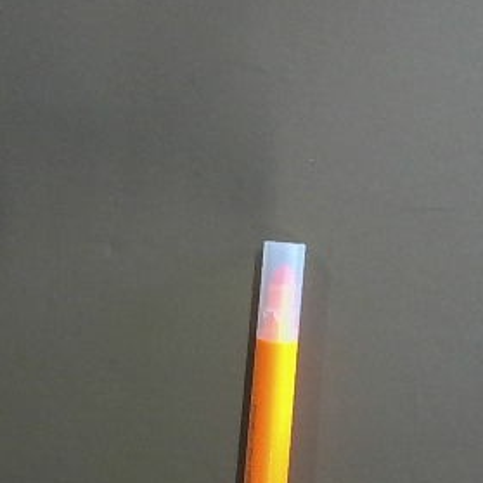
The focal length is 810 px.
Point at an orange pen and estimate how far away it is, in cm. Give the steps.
Position in the image: (267, 452)
Edges: (250, 407), (291, 410)
Apparent size = sqrt((291 - 250)^2 + (410 - 407)^2) = 41 px
True size ≈ 1.5 cm
Distance from the camera = focal length * true size / apparent size = 810 * 1.5 / 41 = 29.6 cm
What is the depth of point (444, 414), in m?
0.300
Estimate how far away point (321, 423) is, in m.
0.299
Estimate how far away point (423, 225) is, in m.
0.307
